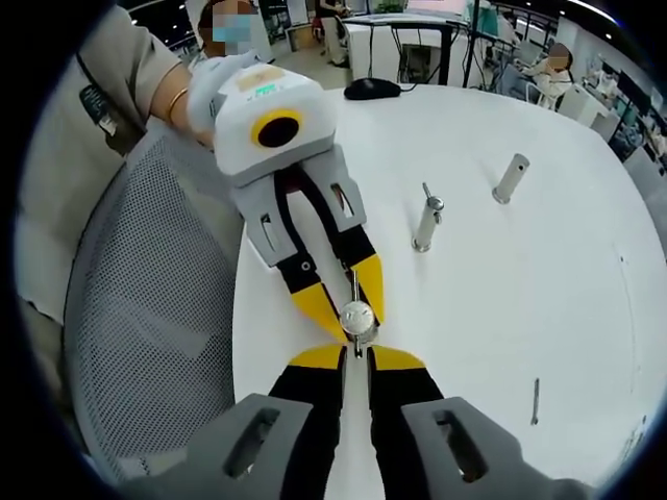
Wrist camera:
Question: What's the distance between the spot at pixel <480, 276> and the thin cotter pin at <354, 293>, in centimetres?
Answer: 12.7 centimeters.

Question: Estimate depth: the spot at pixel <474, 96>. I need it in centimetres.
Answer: 34.4 centimeters.

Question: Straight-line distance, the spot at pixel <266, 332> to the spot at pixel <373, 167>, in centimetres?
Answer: 21.8 centimeters.

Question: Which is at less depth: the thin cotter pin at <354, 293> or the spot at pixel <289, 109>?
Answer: The spot at pixel <289, 109>.

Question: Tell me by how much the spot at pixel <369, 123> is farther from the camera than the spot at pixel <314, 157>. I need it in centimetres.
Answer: 16.0 centimeters.

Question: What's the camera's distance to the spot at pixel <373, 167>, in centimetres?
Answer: 25.3 centimeters.

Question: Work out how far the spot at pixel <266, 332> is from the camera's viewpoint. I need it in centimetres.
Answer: 17.8 centimeters.

